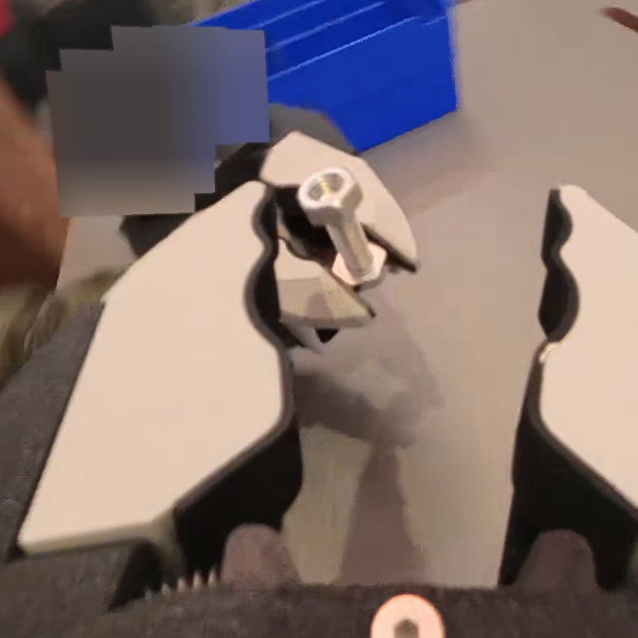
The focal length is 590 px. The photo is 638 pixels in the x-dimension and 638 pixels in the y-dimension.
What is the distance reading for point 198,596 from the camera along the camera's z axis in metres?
0.059

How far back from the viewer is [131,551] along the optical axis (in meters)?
0.067

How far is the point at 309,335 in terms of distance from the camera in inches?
9.07

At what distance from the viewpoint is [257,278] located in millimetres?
100

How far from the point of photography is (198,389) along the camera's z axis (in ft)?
0.268

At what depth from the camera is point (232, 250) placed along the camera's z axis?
0.345 ft

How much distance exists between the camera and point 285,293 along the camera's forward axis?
198 millimetres
